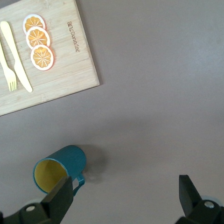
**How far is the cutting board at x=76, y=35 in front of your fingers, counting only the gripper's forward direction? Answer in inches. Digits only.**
10.5

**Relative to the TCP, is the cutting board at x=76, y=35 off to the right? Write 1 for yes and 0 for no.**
0

